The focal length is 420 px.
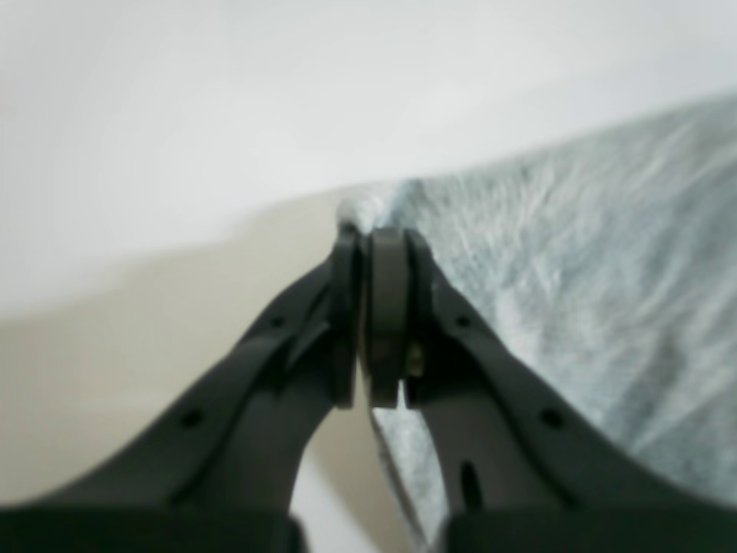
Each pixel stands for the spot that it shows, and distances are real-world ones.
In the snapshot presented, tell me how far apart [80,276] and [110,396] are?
1.63 inches

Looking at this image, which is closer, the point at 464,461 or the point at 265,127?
the point at 464,461

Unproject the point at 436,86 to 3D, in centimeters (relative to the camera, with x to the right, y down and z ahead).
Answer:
(2.1, -6.0, 13.1)

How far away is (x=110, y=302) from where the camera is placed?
0.454ft

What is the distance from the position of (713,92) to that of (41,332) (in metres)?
0.23

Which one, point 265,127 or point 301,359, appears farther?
point 265,127

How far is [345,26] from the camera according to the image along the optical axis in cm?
13.0

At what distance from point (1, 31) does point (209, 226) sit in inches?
3.49

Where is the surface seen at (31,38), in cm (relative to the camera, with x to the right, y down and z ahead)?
(-10.6, -7.5, 13.2)

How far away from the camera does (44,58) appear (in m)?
0.13

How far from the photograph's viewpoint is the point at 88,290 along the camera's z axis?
0.454 feet

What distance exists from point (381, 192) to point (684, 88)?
0.10 metres

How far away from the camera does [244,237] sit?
13.6cm

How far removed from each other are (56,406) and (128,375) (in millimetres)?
28

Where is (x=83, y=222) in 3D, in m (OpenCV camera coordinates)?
(-0.092, -0.018, 0.137)

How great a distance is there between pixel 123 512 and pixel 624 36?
0.17 m

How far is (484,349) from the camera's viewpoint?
3.02 inches

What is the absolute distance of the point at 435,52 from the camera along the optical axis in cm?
13.0

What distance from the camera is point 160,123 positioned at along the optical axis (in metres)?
0.13

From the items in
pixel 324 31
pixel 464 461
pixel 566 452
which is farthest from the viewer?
pixel 324 31

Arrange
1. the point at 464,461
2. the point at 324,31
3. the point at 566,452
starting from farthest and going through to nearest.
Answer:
1. the point at 324,31
2. the point at 464,461
3. the point at 566,452

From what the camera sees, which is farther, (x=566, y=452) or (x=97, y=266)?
(x=97, y=266)

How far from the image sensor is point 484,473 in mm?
71
